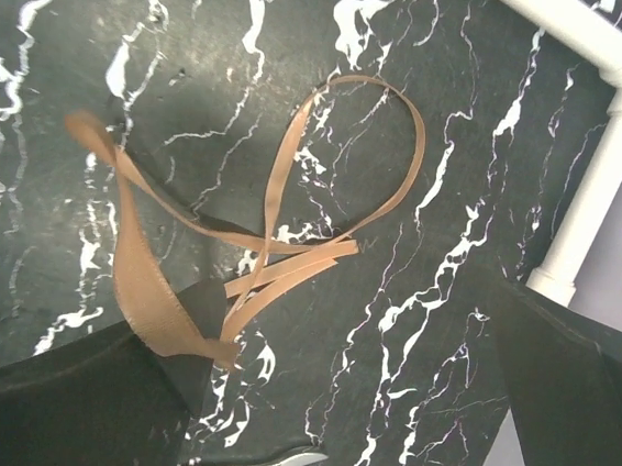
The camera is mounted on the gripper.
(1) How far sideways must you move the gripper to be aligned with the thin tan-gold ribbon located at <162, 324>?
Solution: left by 4.2 cm
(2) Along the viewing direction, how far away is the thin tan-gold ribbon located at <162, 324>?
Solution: 10.3 cm
